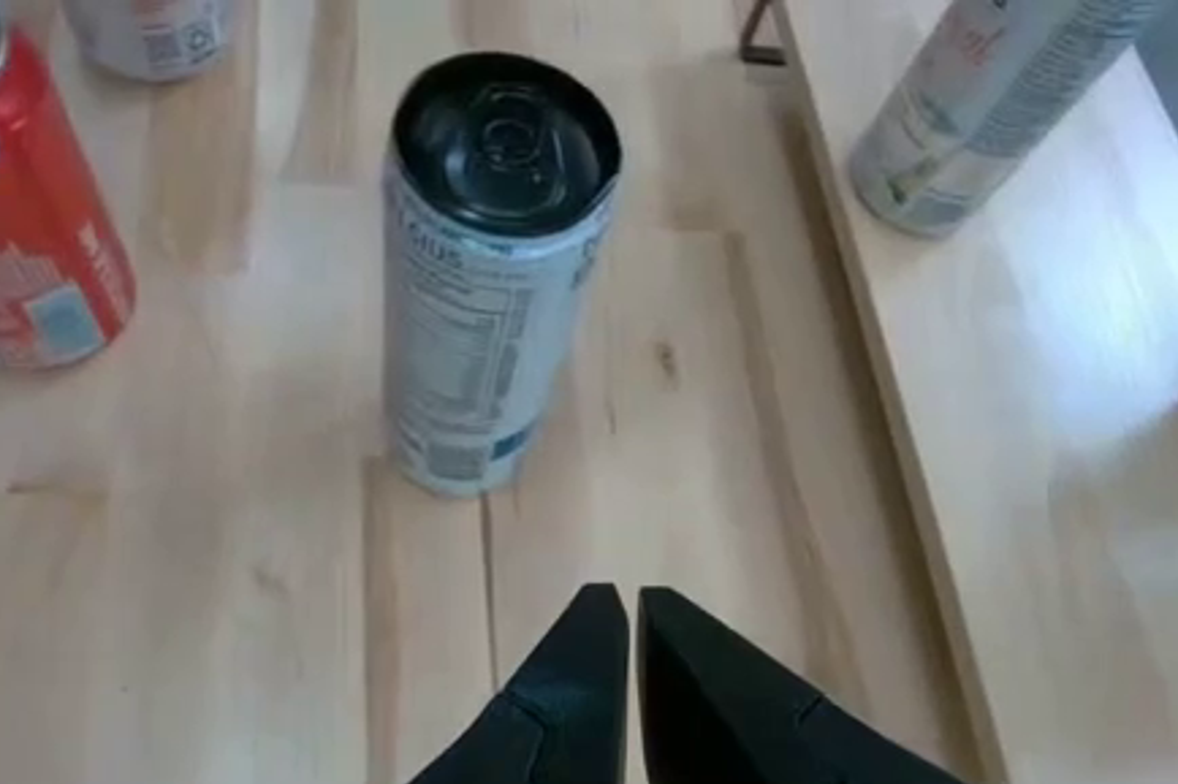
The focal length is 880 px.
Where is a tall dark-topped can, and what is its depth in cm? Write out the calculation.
Position in the image: (506, 158)
Edge pixels: (387, 257), (585, 294)
Size in the image = sqrt((585 - 387)^2 + (294 - 257)^2) = 201 px
True size: about 5.1 cm
Distance from the camera = focal length * true size / size in the image = 880 * 5.1 / 201 = 22.3 cm
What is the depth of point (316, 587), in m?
0.312
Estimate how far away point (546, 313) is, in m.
0.227
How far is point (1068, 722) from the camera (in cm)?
29.6
